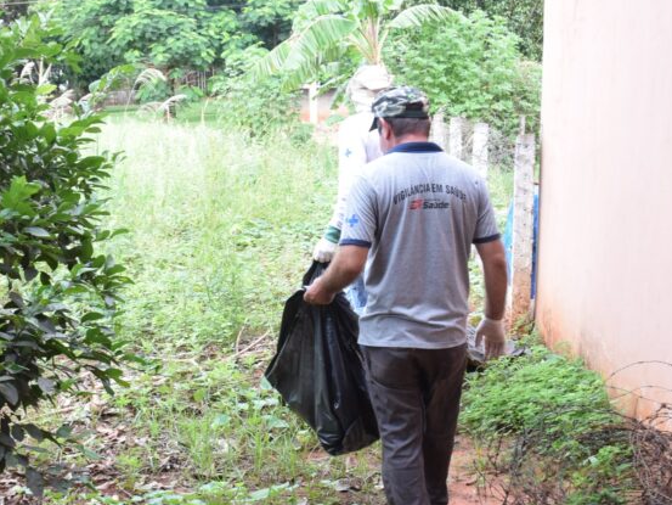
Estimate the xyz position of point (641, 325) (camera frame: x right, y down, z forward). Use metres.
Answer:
(1.68, 0.41, 5.24)

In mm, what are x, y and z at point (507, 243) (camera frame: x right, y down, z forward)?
(1534, -71, 8499)

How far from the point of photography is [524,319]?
808cm

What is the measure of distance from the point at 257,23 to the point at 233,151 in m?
21.7

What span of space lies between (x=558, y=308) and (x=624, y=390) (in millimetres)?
1751

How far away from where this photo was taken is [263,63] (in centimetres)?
1561

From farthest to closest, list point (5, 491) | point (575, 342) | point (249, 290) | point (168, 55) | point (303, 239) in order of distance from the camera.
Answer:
point (168, 55)
point (303, 239)
point (249, 290)
point (575, 342)
point (5, 491)

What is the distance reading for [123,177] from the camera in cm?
1163

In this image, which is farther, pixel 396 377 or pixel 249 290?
pixel 249 290

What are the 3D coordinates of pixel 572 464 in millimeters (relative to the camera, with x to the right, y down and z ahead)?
(1138, 1019, 4511)

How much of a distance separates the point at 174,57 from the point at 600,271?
27.3m

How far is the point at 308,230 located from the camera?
407 inches

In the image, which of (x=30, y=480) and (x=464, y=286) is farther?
(x=464, y=286)

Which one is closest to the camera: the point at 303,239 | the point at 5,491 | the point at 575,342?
the point at 5,491

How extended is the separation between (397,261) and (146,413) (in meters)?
2.66

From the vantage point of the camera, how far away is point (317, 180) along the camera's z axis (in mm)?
12631

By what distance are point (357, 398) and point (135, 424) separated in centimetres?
188

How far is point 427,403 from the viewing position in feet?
14.4

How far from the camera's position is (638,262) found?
534cm

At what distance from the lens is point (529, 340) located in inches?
298

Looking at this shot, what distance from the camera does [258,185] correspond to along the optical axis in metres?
11.8

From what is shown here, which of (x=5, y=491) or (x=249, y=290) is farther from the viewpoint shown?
(x=249, y=290)

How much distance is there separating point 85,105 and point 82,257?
0.63 metres
